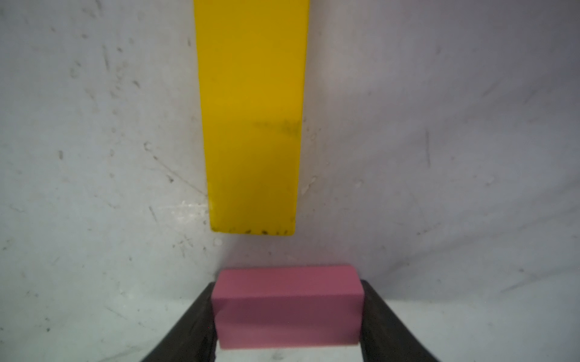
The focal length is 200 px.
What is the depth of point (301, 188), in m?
0.083
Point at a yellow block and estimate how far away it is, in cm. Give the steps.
Pixel: (251, 125)
Edge pixels: (201, 117), (302, 117)
Size in pixels = 302 - 201 = 101 px
Actual size ≈ 3.0 cm
Distance from the camera = focal length * actual size / size in pixels = 200 * 3.0 / 101 = 5.9 cm
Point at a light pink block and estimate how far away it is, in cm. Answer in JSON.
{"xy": [287, 310], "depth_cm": 8.1}
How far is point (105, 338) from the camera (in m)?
0.108
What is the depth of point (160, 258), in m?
0.093
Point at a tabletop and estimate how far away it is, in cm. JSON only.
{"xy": [94, 156], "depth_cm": 7.8}
